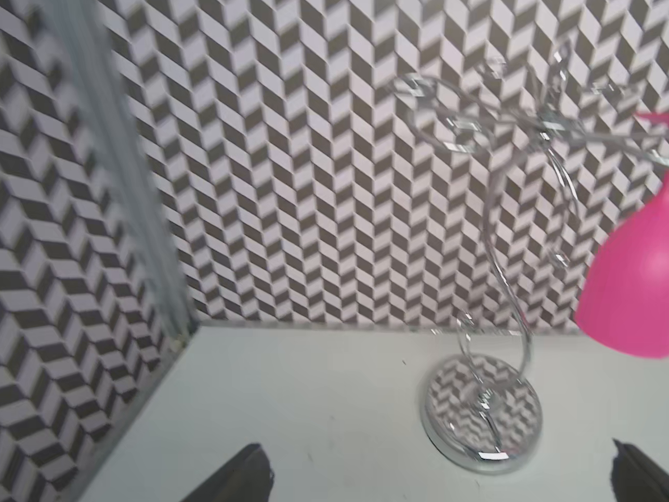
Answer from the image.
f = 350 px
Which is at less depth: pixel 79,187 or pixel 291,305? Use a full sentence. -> Measured from the camera, the closer of pixel 79,187 and pixel 291,305 is pixel 79,187.
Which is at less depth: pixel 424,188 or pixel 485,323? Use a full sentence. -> Measured from the camera, the closer of pixel 424,188 and pixel 485,323 is pixel 424,188.
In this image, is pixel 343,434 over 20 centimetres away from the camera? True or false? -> true
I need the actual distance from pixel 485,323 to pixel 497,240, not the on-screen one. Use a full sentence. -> The actual distance between pixel 485,323 and pixel 497,240 is close to 14.4 centimetres.
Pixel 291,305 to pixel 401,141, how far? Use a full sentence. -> Measured point to point, pixel 291,305 and pixel 401,141 are 29.8 centimetres apart.
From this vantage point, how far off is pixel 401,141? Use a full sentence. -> Measured from the camera, pixel 401,141 is 43.4 centimetres away.
